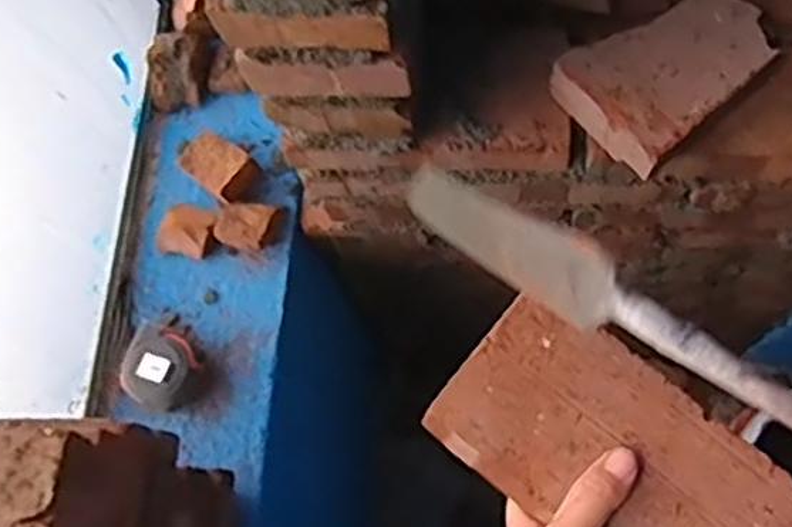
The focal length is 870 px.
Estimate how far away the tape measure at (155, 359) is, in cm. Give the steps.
Edges: (161, 318), (161, 413)
Real span ≈ 8.5 cm
Apparent span = 413 - 318 = 95 px
Depth = focal length × real span / apparent span = 870 × 8.5 / 95 = 77.8 cm
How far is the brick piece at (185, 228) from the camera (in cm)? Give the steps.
Edges: (156, 232), (213, 232)
Real span ≈ 5.4 cm
Apparent span = 213 - 156 = 57 px
Depth = focal length × real span / apparent span = 870 × 5.4 / 57 = 82.4 cm
